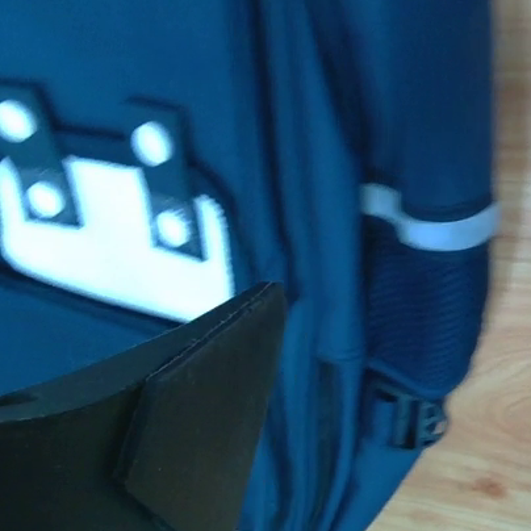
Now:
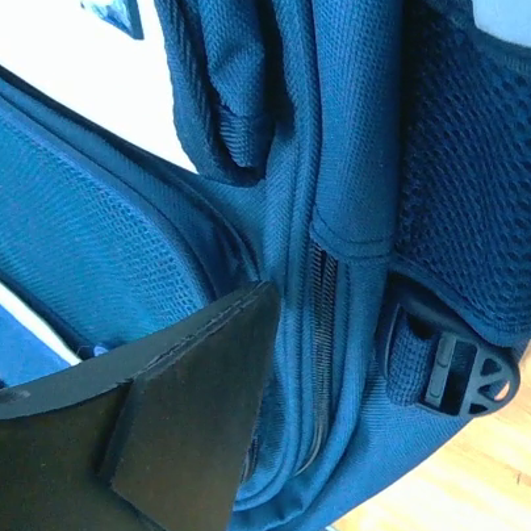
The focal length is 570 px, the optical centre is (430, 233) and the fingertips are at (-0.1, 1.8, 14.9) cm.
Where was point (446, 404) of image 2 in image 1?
[407, 442]
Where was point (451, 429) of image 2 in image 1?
[412, 459]
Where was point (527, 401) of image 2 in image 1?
[455, 429]
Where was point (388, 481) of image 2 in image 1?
[375, 510]
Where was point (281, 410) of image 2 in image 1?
[292, 481]
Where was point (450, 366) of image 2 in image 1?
[406, 417]
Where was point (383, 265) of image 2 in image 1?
[361, 362]
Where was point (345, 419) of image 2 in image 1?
[342, 471]
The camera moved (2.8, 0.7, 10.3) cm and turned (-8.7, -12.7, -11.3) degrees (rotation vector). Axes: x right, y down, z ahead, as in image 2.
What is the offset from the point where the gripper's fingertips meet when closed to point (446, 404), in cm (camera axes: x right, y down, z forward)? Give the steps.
In image 1: (407, 442)
Lens distortion: small
Without the rotation = (407, 442) rotated by (8.7, 12.7, 11.3) degrees = (501, 354)
Shift in x = 501 - 446 = 55 px
Pixels from centre = 501 - 430 = 71 px
Depth = (focal length · move right - pixels from centre · move ahead) / shift = (570 · 2.8 - 71 · 10.3) / 55 = (1596 - 731.3) / 55 = 864.7 / 55 = 15.7 cm
Right of the camera = (x - centre x) · depth / focal length = (446 - 430) · 15.7 / 570 = 0.4 cm
Down from the camera = (y - centre y) · depth / focal length = (404 - 233) · 15.7 / 570 = 4.7 cm
From the fingertips = (right, down, depth) - fingertips = (0.4, 4.7, 15.7) - (-0.1, 1.8, 14.9) = (0.5, 2.9, 0.8) cm
Between the fingers? no
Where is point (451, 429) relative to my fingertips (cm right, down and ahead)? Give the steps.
In image 1: (412, 459)
Lens distortion: small
Without the rotation = (412, 459) rotated by (8.7, 12.7, 11.3) degrees = (502, 370)
Shift in y = 370 - 429 = -59 px
Pixels from centre = 370 - 233 = 137 px
Depth = (focal length · move down - pixels from centre · move ahead) / shift = (570 · 0.7 - 137 · 10.3) / (-59) = (399 - 1411.1) / (-59) = -1012.1 / (-59) = 17.2 cm
Right of the camera = (x - centre x) · depth / focal length = (451 - 430) · 17.2 / 570 = 0.6 cm
Down from the camera = (y - centre y) · depth / focal length = (429 - 233) · 17.2 / 570 = 5.9 cm
From the fingertips = (right, down, depth) - fingertips = (0.6, 5.9, 17.2) - (-0.1, 1.8, 14.9) = (0.7, 4.1, 2.3) cm
Between the fingers? no
